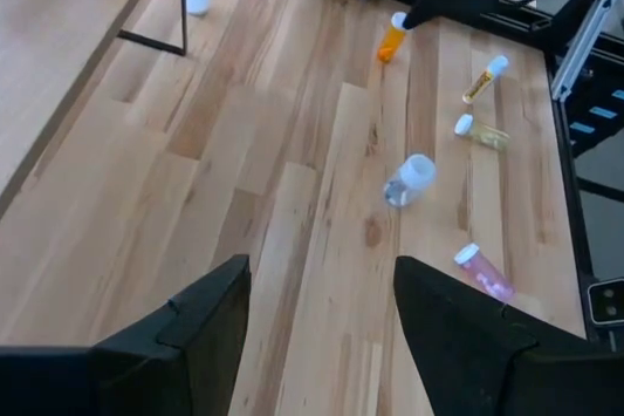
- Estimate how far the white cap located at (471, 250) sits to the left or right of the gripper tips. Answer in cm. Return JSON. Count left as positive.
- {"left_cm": -17.6}
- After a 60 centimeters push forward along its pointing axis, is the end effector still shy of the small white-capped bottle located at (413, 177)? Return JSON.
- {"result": false}
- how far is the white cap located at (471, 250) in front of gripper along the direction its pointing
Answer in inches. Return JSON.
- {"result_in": 10.5}
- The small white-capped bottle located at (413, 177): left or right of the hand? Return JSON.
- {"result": "right"}
